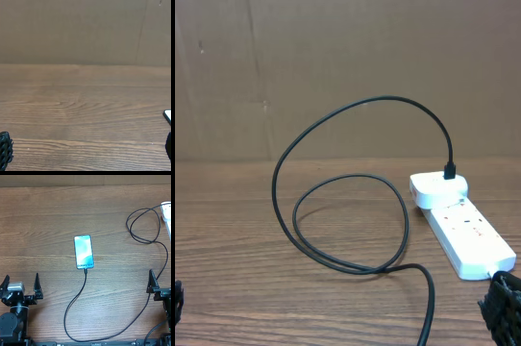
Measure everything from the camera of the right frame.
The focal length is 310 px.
The side offset from the fingertips to the white socket located at x=462, y=229 works out to 15 cm right.
The fingertips would come level with the white socket located at x=462, y=229 after a forward move of 24 cm.
